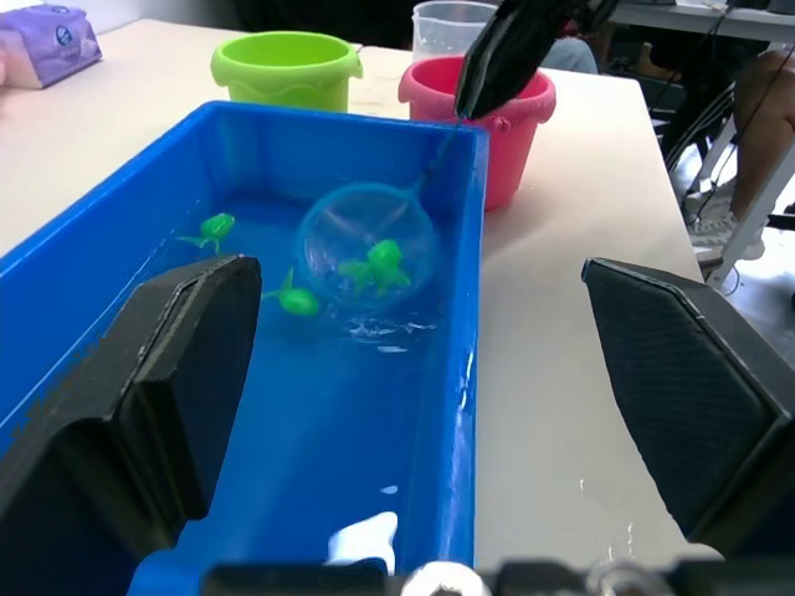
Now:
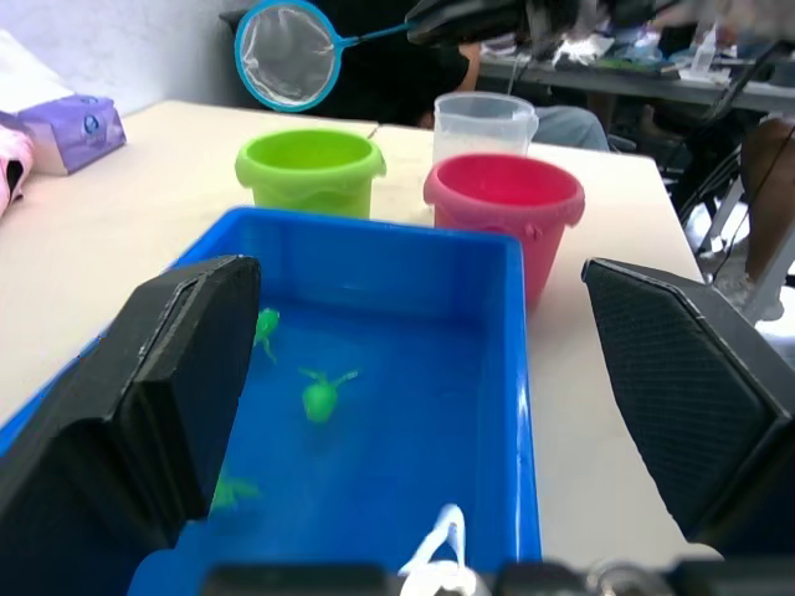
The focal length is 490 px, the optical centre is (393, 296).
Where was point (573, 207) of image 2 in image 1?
[543, 104]
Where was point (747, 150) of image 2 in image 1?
[740, 85]
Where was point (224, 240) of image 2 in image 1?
[199, 129]
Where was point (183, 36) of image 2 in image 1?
out of view
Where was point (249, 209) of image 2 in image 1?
[223, 103]
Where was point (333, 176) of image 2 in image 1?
[308, 73]
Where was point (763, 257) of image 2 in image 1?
[747, 196]
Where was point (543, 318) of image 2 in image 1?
[513, 217]
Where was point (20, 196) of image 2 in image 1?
out of view
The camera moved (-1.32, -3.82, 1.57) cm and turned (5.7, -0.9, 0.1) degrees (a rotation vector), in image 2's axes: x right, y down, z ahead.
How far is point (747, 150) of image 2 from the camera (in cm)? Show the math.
Match in image 1: (740, 85)
Lens distortion: too large to triangulate
Estimated depth ≈ 122.5 cm
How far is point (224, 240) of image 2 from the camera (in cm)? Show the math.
Match in image 1: (199, 129)
Lens distortion: small
Corrected for the turn = (199, 129) rotated by (-5.7, 0.9, -0.1) degrees = (213, 183)
Parallax in y = 183 - 240 = -57 px
Pixels from centre = 183 - 296 = -113 px
Depth = (focal length × move down - pixels from centre × move ahead) / parallax = (490 × (-3.82) - (-113) × 1.57) / (-57) = (-1871.8 - (-177.41)) / (-57) = -1694.39 / (-57) = 29.7 cm
